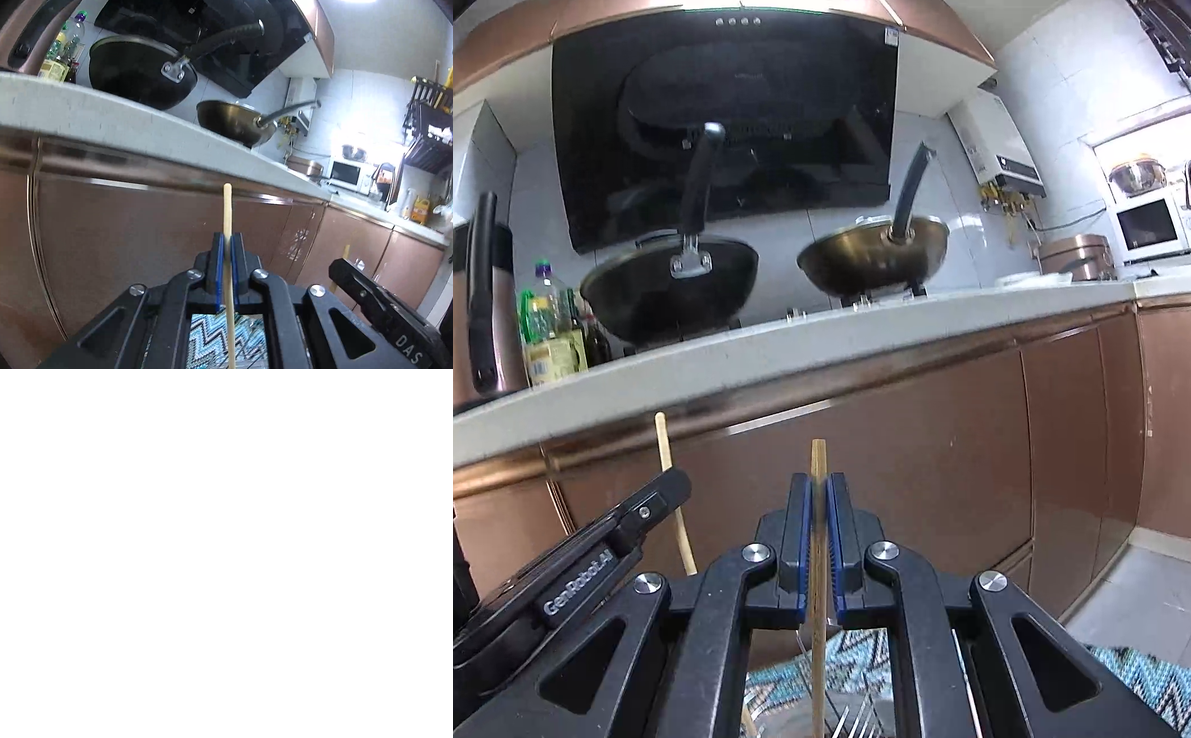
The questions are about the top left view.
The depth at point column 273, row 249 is 51.5 cm.
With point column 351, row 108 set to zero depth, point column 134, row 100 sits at -99.5 cm.
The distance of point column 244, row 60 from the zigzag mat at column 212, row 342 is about 106.6 cm.
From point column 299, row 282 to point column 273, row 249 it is 72.7 cm.
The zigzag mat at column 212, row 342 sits 24.7 cm from the camera.
